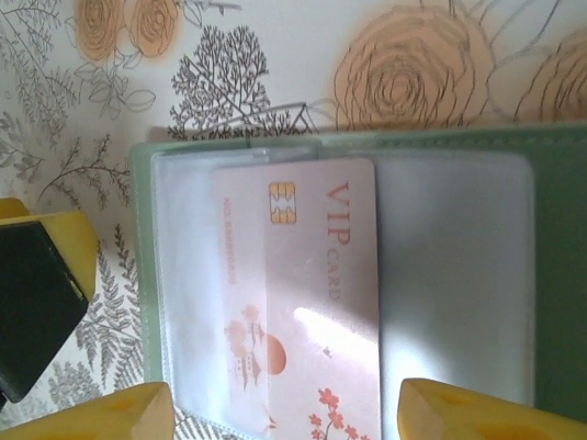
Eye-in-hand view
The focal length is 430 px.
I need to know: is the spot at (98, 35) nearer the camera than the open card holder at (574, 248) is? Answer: No
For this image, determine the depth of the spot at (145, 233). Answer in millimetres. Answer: About 171 mm
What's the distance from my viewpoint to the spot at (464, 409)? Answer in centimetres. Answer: About 7.4 cm
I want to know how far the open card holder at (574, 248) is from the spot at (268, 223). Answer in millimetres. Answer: About 73 mm
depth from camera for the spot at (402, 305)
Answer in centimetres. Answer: About 10.3 cm
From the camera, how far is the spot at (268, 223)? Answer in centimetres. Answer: About 12.3 cm
